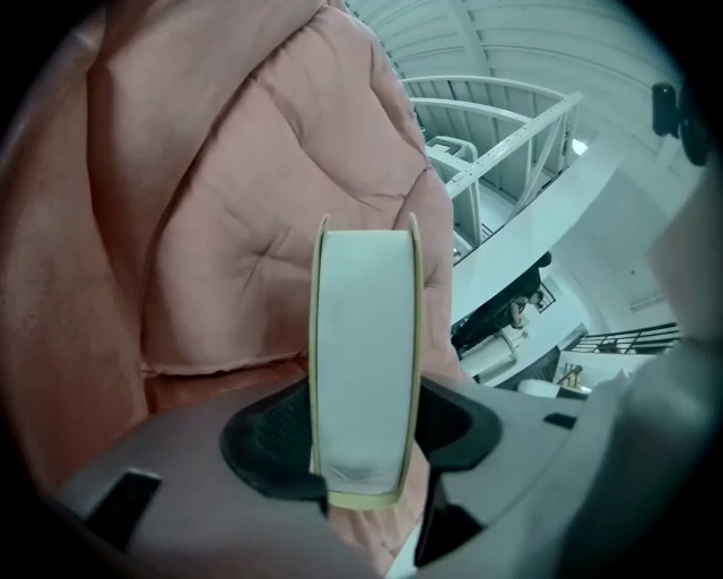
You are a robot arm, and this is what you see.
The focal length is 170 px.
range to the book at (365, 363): 7 centimeters.
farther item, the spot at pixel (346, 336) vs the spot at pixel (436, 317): The spot at pixel (436, 317).
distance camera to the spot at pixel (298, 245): 21 centimeters.
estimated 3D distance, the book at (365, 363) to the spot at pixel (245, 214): 17 centimeters.
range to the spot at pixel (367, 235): 8 centimeters.
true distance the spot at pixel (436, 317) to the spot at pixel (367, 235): 31 centimeters.
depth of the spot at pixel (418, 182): 36 centimeters.
